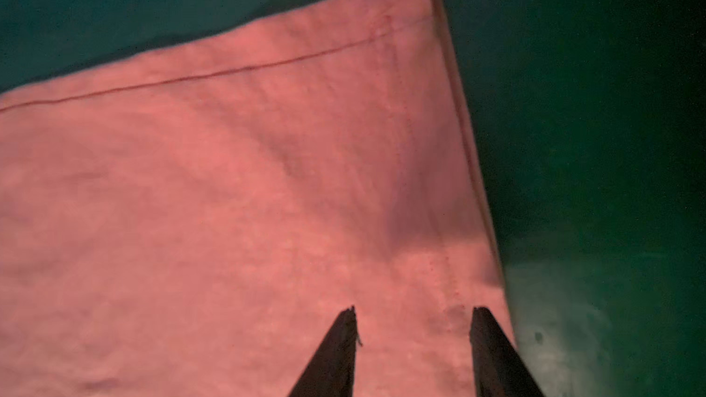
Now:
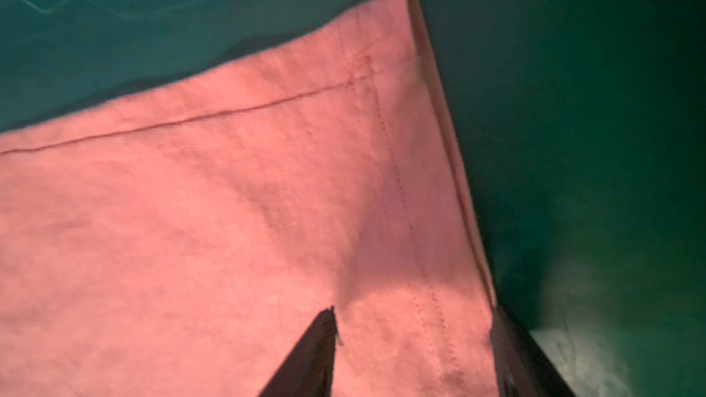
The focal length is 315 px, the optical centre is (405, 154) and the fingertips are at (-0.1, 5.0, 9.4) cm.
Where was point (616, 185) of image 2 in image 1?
[600, 137]
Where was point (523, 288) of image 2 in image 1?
[518, 230]
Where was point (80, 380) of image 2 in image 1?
[88, 331]
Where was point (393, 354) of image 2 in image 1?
[401, 293]
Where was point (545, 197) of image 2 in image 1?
[538, 146]
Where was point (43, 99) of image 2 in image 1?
[70, 52]
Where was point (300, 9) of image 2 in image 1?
out of view
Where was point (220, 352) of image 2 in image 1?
[233, 298]
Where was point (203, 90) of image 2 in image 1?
[231, 46]
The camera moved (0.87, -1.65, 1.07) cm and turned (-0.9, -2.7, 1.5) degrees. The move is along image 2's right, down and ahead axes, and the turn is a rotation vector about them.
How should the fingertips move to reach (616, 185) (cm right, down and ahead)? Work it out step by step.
Match in image 1: (600, 137)
Lens distortion: small
With the camera's turn undone = (600, 137) rotated by (0.9, 2.7, -1.5) degrees = (621, 126)
Shift in y = 126 − 185 = -59 px
Pixels from centre = 126 − 154 = -28 px
Depth = (focal length × move down − pixels from centre × move ahead) ÷ shift = (315 × (-1.65) − (-28) × 1.07) ÷ (-59) = (-519.75 − (-29.96)) ÷ (-59) = -489.79 ÷ (-59) = 8.3 cm
Right of the camera = (x − centre x) × depth ÷ focal length = (616 − 405) × 8.3 ÷ 315 = 5.6 cm
Down from the camera = (y − centre y) × depth ÷ focal length = (185 − 154) × 8.3 ÷ 315 = 0.8 cm
From the fingertips = (right, down, depth) − fingertips = (5.6, 0.8, 8.3) − (-0.1, 5.0, 9.4) = (5.7, -4.2, -1.1) cm
Would closing now pinch that exact spot? no
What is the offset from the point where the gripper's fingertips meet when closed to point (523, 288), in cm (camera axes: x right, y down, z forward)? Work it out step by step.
Match in image 1: (518, 230)
Lens distortion: small
With the camera's turn undone = (518, 230) rotated by (0.9, 2.7, -1.5) degrees = (537, 223)
Shift in y = 223 − 288 = -65 px
Pixels from centre = 223 − 154 = 69 px
Depth = (focal length × move down − pixels from centre × move ahead) ÷ shift = (315 × (-1.65) − 69 × 1.07) ÷ (-65) = (-519.75 − 73.83) ÷ (-65) = -593.58 ÷ (-65) = 9.1 cm
Right of the camera ≈ 3.4 cm
Down from the camera ≈ 3.6 cm
From the fingertips = (right, down, depth) − fingertips = (3.4, 3.6, 9.1) − (-0.1, 5.0, 9.4) = (3.5, -1.4, -0.3) cm
Would closing now pinch that exact spot? maybe
